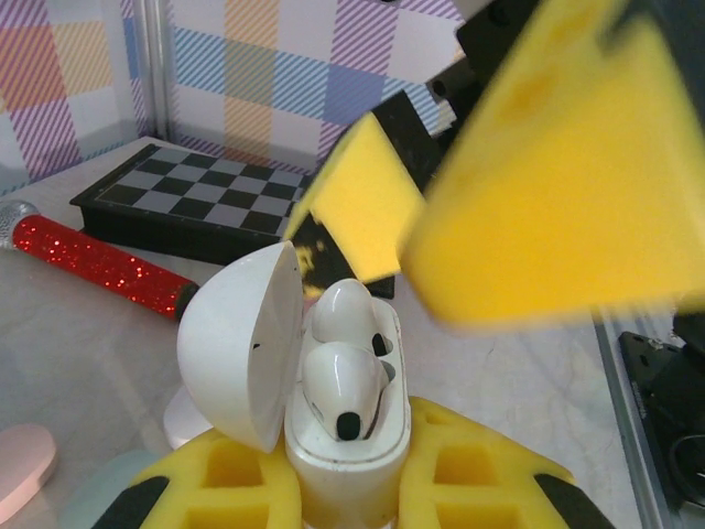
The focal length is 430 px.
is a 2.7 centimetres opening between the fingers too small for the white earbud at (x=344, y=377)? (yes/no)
no
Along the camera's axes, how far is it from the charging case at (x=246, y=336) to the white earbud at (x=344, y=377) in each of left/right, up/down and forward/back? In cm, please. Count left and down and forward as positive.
(-1.4, +0.7, +0.4)
